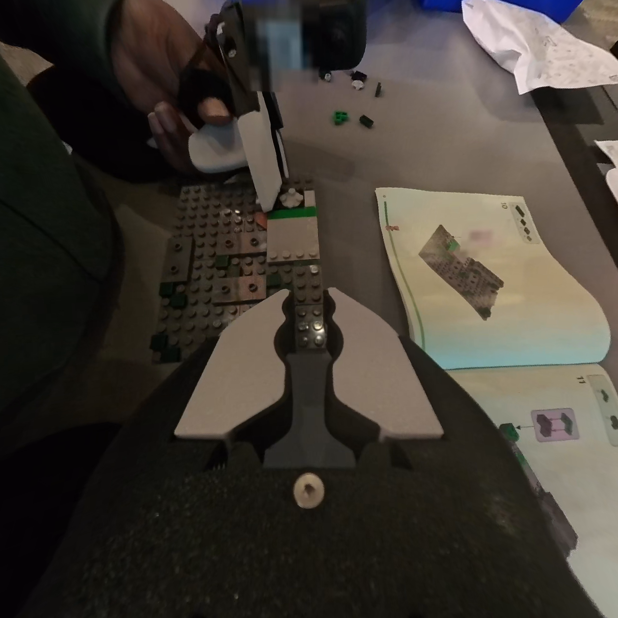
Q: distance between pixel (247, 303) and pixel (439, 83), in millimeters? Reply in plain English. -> A straight line from pixel (247, 303) to pixel (439, 83) would be 430 millimeters long.
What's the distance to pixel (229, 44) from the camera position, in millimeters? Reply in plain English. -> The camera sees pixel (229, 44) at a depth of 155 millimeters.
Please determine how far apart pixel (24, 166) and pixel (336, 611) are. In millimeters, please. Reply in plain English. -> distance from pixel (24, 166) to pixel (336, 611) is roughly 233 millimeters
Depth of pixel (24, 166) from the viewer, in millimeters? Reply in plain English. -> The estimated depth of pixel (24, 166) from the camera is 147 millimeters.
